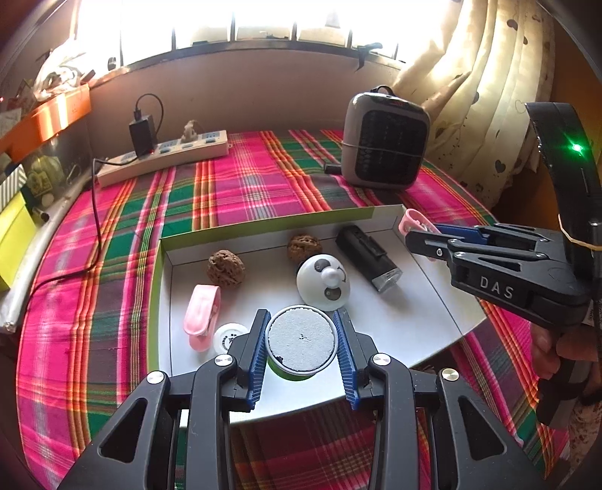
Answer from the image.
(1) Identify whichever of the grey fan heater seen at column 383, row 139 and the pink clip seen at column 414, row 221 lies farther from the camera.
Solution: grey fan heater
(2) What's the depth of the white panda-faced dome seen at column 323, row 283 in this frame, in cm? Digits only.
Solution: 17
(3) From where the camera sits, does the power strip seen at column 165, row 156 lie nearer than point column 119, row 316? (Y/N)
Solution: N.
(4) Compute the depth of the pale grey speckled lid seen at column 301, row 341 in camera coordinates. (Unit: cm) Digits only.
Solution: 10
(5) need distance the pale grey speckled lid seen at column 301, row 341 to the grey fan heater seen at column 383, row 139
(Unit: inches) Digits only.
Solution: 10
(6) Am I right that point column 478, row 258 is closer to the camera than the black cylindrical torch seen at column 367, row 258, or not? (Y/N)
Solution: Y.
